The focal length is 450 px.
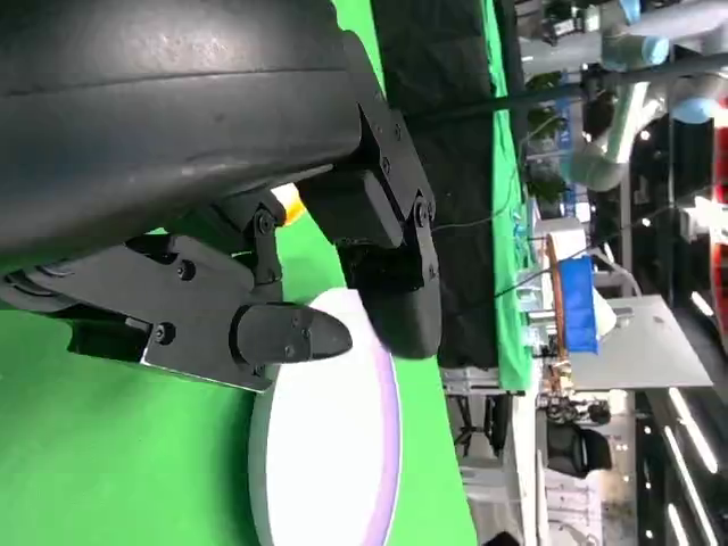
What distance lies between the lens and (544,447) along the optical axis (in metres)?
3.40

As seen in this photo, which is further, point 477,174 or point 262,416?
point 477,174

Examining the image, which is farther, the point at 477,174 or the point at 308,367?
the point at 477,174

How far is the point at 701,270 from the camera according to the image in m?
5.20

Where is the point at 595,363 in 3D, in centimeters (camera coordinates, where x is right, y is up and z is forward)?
(69.4, -27.5, 137.3)

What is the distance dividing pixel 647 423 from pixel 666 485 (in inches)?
26.76

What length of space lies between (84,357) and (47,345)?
0.01 m

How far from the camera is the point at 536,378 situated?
1.44 metres

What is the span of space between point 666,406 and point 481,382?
4.93 metres

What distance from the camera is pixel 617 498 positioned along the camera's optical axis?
4.96 metres

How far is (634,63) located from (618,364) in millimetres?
902

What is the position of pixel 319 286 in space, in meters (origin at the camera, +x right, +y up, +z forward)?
(-0.038, -0.008, 0.331)

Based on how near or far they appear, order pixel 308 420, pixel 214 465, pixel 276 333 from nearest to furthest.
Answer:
pixel 276 333 < pixel 214 465 < pixel 308 420

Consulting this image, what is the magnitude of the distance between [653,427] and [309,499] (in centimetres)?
577.1

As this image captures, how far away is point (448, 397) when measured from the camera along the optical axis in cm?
362.5

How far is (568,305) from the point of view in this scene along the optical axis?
42.81 inches

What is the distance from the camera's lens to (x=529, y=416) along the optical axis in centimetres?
139.9

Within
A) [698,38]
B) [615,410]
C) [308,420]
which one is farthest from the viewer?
[615,410]

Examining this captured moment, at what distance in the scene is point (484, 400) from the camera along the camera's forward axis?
13.079ft

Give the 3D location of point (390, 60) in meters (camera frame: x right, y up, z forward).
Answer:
(0.041, 0.432, 0.897)

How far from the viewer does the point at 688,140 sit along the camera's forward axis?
4976mm

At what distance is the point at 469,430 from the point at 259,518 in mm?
3671

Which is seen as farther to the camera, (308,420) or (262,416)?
(308,420)
